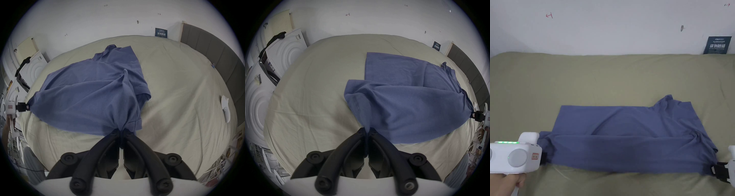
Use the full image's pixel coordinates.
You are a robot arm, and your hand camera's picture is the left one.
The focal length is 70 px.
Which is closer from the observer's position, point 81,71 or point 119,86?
point 119,86

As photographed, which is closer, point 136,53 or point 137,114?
point 137,114

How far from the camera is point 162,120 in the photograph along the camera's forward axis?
0.452 feet

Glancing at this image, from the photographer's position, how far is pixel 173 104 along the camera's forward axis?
15.3 cm

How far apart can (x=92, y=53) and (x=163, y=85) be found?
43.4cm

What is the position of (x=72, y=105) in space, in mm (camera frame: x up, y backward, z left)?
(-20, -163, 135)

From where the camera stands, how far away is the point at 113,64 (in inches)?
9.30

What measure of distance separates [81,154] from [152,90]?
19.4 cm

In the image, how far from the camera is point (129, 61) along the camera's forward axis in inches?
9.43

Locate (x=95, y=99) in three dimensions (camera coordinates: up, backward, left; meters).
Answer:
(-0.005, -0.162, 0.063)

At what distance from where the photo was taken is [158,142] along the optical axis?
115 millimetres

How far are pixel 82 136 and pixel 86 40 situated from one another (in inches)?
43.13

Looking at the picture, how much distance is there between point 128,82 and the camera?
0.527ft

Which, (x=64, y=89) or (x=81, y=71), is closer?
(x=64, y=89)

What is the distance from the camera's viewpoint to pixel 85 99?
0.530ft

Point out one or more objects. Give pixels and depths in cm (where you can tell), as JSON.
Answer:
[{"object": "grey padded headboard", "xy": [211, 53]}, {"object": "shirt", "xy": [86, 95], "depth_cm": 17.3}]

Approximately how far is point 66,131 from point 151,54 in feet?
1.430

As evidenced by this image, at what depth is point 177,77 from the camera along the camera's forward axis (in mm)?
196
